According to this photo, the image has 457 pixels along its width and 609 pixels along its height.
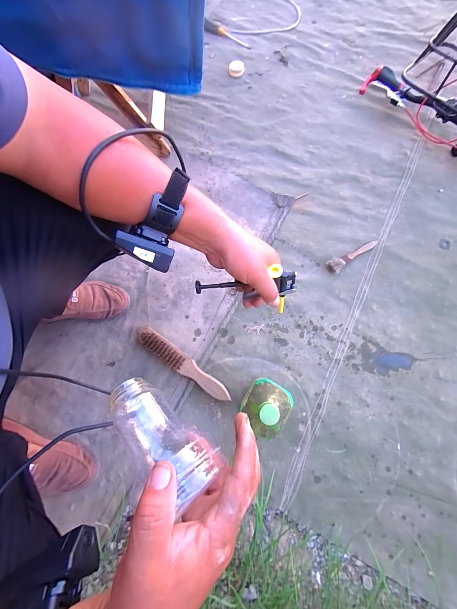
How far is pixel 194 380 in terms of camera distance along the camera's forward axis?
581mm

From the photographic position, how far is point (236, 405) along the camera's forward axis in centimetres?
56.3

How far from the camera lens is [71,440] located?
0.545m

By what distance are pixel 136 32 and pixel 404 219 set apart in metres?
0.716

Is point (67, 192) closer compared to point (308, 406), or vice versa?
point (67, 192)

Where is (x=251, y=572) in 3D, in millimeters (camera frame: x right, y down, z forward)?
(44, 505, 478)

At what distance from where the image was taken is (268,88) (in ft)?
2.822

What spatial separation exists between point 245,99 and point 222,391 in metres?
0.932

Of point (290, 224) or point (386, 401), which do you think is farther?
point (290, 224)

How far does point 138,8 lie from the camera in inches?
16.62

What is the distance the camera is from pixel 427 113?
756 millimetres

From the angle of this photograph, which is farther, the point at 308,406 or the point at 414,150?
the point at 414,150

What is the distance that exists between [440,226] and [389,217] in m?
0.128

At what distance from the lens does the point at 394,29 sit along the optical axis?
0.878 meters

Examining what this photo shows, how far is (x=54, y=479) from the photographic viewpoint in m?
0.510

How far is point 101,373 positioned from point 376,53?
128.7 centimetres

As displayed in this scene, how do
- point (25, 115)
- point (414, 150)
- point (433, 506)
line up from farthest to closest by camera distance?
point (414, 150) > point (433, 506) > point (25, 115)

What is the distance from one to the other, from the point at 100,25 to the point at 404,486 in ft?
3.361

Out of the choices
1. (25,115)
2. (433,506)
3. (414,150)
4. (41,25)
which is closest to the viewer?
(25,115)

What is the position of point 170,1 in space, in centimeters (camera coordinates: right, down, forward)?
(-9.3, -48.6, 41.5)

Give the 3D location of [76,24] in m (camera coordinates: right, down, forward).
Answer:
(-0.257, -0.474, 0.439)

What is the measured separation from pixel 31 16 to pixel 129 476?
0.838 metres

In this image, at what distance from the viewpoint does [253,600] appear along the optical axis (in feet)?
1.520
